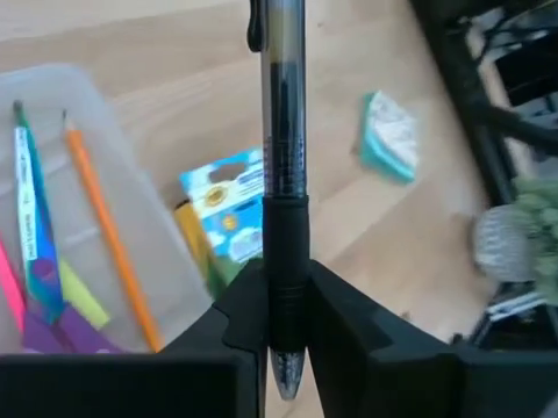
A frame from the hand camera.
the point at (x=238, y=106) distance from viewpoint: 301 mm
camera-nearest of the point at (x=27, y=164) and the point at (x=380, y=228): the point at (x=27, y=164)
depth to the point at (x=244, y=22): 318 mm
proximity winner the point at (x=40, y=178) vs the point at (x=524, y=173): the point at (x=40, y=178)
the point at (x=295, y=33) range from camera: 85 mm
